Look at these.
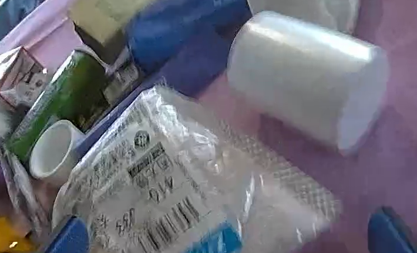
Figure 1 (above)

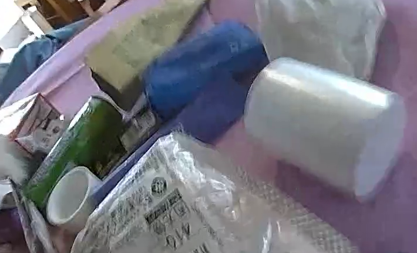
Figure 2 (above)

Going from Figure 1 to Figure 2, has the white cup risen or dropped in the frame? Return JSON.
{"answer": "dropped"}
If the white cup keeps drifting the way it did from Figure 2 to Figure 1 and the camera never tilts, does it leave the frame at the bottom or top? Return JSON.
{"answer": "top"}
